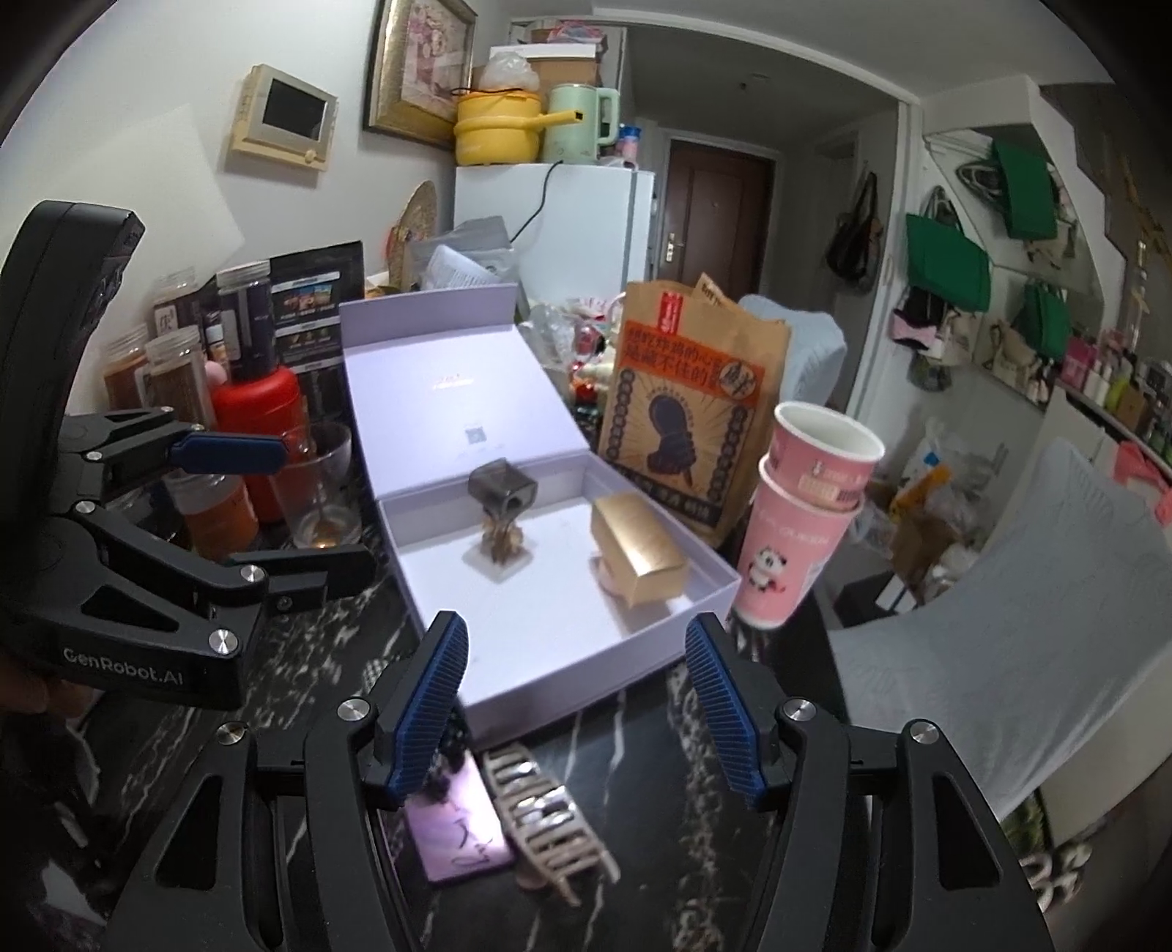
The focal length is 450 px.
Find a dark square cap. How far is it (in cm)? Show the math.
Location: (502, 493)
Edge pixels: (483, 465), (523, 512)
Size in the image = sqrt((523 - 483)**2 + (512 - 465)**2) = 62 px
Real size ~ 5.3 cm
Distance from the camera = focal length * real size / size in the image = 450 * 5.3 / 62 = 38.5 cm
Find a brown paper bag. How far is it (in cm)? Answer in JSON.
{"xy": [680, 409], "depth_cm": 40.5}
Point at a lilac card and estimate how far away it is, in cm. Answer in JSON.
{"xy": [458, 832], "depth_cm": 19.3}
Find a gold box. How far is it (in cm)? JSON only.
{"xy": [639, 558], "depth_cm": 33.0}
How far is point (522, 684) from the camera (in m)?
0.238
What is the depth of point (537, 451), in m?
0.450
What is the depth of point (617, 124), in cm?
85.5
